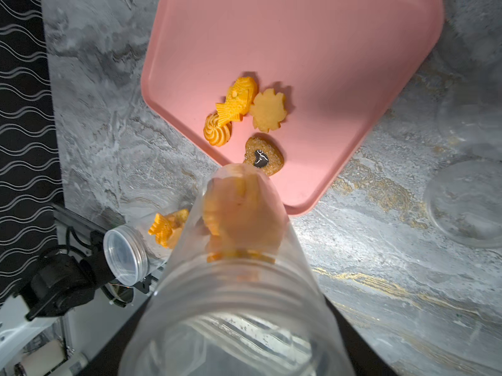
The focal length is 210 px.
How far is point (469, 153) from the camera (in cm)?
17.3
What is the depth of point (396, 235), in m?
0.21
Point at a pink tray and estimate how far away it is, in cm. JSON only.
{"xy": [339, 52], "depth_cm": 20.4}
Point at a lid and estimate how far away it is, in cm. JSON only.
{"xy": [484, 200], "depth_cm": 17.4}
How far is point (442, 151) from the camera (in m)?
0.18
